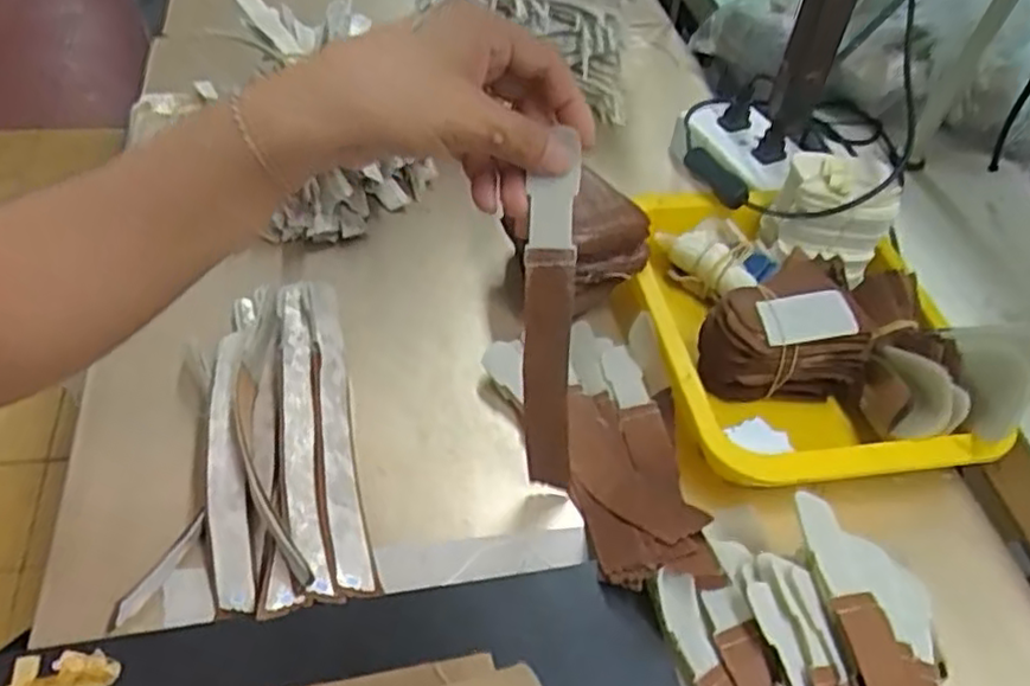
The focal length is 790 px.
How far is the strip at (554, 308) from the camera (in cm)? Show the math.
Opposite edges: (552, 177), (542, 484)
Actual span: about 16.1 cm
Span in the image = sqrt((552 - 542)^2 + (484 - 177)^2) = 307 px
Depth = focal length * actual span / span in the image = 790 * 16.1 / 307 = 41.4 cm
